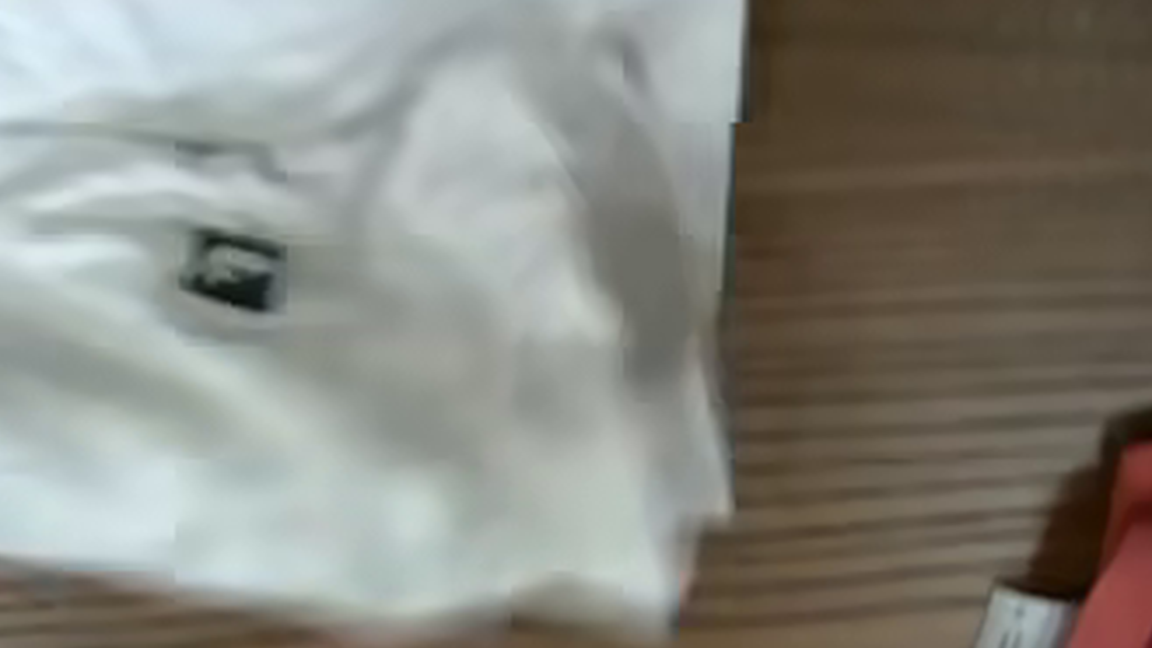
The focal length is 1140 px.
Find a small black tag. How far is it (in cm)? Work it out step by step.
Position in the image: (236, 264)
Opposite edges: (190, 257), (281, 283)
Apparent span = √((281 - 190)² + (283 - 257)²) = 95 px
True span ≈ 1.9 cm
Depth = focal length · true span / apparent span = 1140 · 1.9 / 95 = 22.8 cm
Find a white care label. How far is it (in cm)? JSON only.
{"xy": [1027, 621], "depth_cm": 26.3}
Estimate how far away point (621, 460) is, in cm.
25.2
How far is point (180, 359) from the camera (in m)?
0.242
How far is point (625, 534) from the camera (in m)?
0.259
